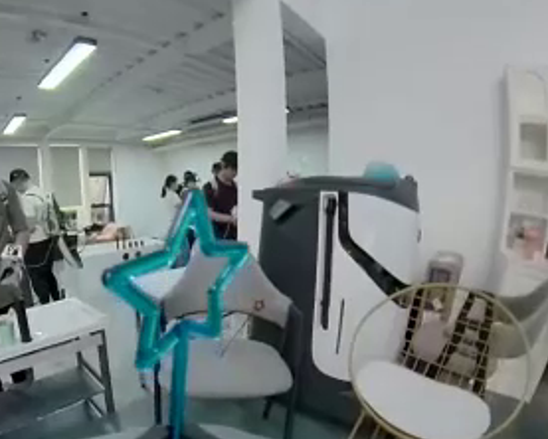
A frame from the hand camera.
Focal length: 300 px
Question: Estimate how far the white trolley table at (22, 362) lies from the spot at (313, 180) in the physical scene. A rough figure will do.
Answer: Approx. 1.4 m.

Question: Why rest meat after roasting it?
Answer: Resting helps the meat keep its juices when it is cut.

Question: How far is it from the spot at (331, 117) over to the spot at (333, 34)? A rough figure will do.
Answer: Approx. 0.8 m.

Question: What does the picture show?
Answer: A bright white room with a teal star-shaped object in front of a grey chair, a large dark and white machine, a gold-framed chair and several people in the background.

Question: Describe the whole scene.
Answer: The photo shows a white-walled indoor space with bright ceiling lights. A teal star-shaped outline stands in the foreground, with two chairs and a large dark grey and white machine behind it. Several people stand near counters in the background on the left, and white shelves are on the right.

Question: Do you think the white trolley table at (22, 362) or the spot at (442, 196) is closer to the camera?
Answer: The white trolley table at (22, 362).

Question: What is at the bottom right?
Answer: A gold wire-framed chair with a white seat

